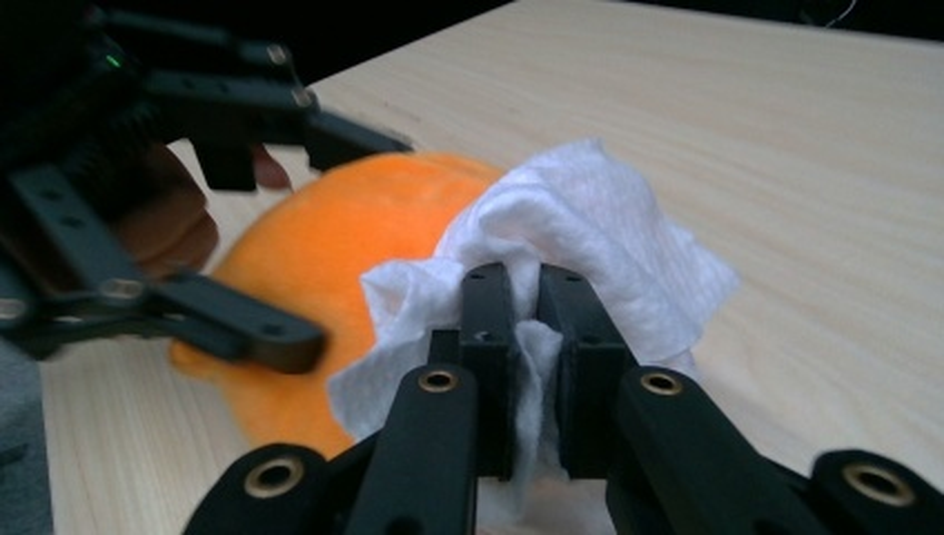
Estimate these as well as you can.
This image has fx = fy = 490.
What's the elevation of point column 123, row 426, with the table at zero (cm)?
0.0
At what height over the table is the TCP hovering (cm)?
9.3
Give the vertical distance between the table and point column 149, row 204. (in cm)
9.1
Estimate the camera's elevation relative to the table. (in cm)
17.4
